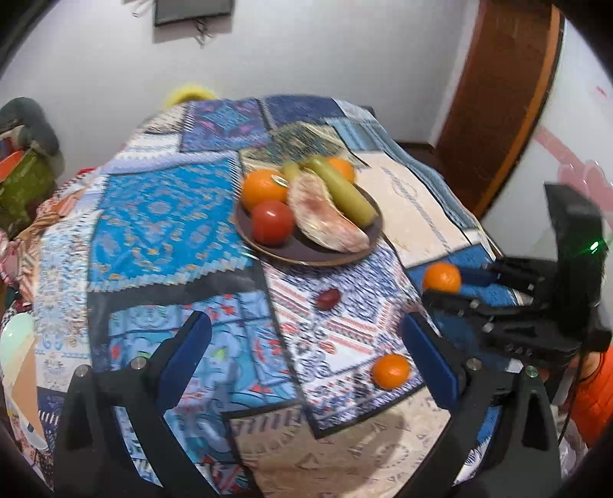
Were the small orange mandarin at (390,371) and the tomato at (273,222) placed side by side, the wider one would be the tomato.
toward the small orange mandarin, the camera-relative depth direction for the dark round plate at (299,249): closer
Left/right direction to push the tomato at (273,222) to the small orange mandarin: right.
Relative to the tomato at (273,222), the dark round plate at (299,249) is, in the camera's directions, 1.0 in right, 1.1 in down and 1.1 in forward.
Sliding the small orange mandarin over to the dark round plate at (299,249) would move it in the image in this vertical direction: up.
